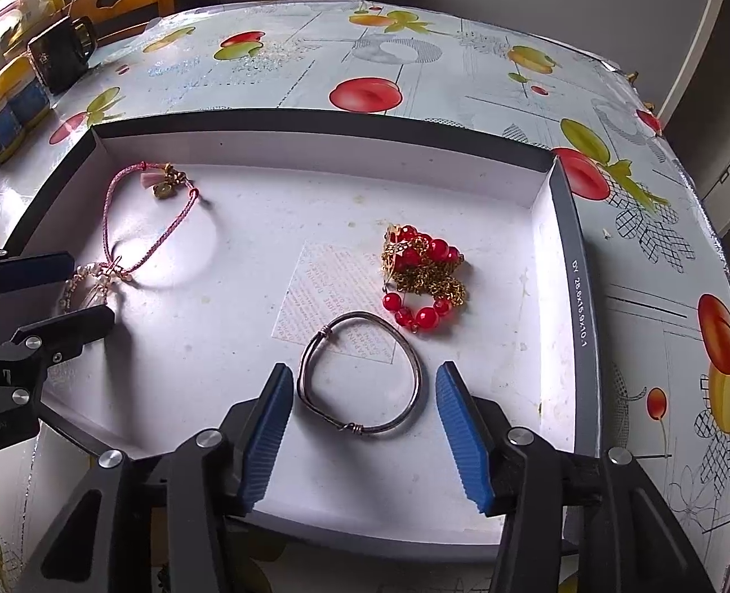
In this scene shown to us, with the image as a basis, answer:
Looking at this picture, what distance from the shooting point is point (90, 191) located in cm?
17.9

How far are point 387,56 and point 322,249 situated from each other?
23.4cm

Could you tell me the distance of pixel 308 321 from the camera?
14.2cm

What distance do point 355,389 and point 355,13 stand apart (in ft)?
1.489

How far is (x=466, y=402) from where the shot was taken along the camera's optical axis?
0.296 ft

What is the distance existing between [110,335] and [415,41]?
373 mm

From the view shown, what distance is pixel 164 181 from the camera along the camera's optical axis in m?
0.176

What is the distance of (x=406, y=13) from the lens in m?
0.347

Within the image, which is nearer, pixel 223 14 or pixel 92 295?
pixel 92 295

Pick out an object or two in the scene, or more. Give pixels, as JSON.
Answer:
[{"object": "black mug", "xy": [61, 53]}, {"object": "silver bangle", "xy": [359, 373]}]

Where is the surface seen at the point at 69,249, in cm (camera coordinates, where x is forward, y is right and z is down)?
(16.1, -18.9, -2.9)

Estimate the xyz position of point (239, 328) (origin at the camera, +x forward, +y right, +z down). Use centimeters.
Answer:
(14.0, -5.3, 1.4)

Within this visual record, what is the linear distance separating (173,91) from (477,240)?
301 millimetres

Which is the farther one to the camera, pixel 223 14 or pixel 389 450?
pixel 223 14

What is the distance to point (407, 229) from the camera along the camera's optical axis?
0.492 feet

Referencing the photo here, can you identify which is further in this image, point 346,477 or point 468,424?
point 346,477

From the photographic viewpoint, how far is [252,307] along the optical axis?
0.145 metres

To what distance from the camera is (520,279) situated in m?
0.154
